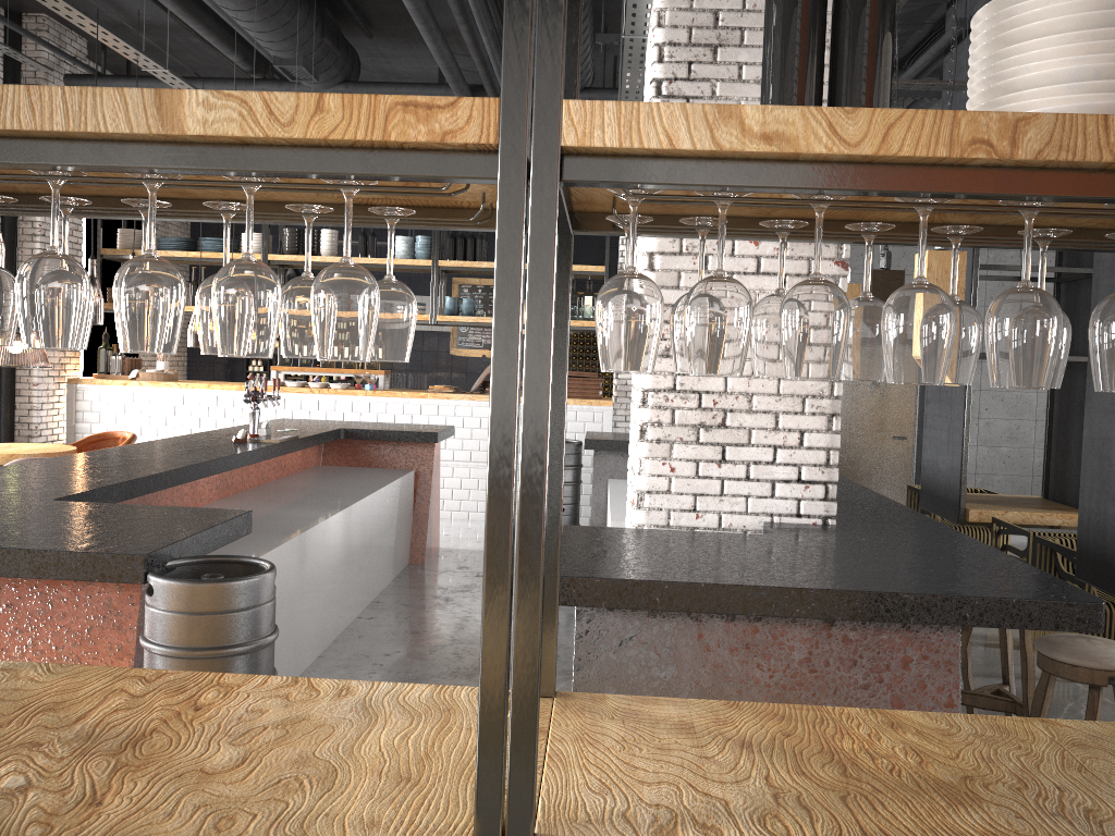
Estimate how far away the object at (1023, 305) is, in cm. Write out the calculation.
Edge pixels: (1035, 209), (1010, 388)
Physical span ≈ 25.8 cm
Span in the image = √((1035 - 1010)² + (388 - 209)²) = 181 px
Focal length ≈ 970 px
Depth = focal length × physical span / span in the image = 970 × 25.8 / 181 = 138.3 cm
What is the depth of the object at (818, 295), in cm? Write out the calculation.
Edge pixels: (815, 204), (815, 378)
Physical span ≈ 25.1 cm
Span in the image = 378 - 204 = 174 px
Depth = focal length × physical span / span in the image = 970 × 25.1 / 174 = 139.9 cm
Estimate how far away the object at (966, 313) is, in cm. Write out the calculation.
Edge pixels: (957, 225), (959, 385)
Physical span ≈ 27.6 cm
Span in the image = √((959 - 957)² + (385 - 225)²) = 160 px
Depth = focal length × physical span / span in the image = 970 × 27.6 / 160 = 167.3 cm
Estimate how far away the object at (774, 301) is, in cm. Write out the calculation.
Edge pixels: (784, 219), (771, 376)
Physical span ≈ 27.3 cm
Span in the image = √((784 - 771)² + (376 - 219)²) = 158 px
Depth = focal length × physical span / span in the image = 970 × 27.3 / 158 = 167.6 cm
